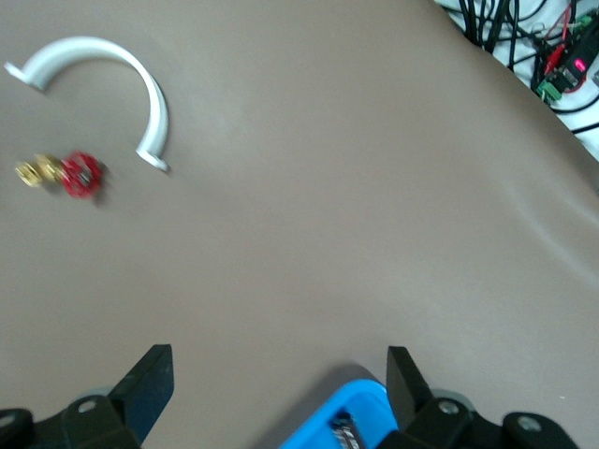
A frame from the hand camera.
distance camera point (470, 116)
(in inches) 17.2 inches
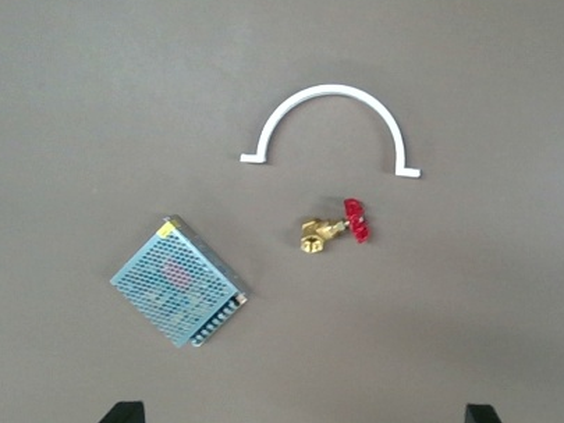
distance camera point (50, 249)
(in inches) 26.7 inches
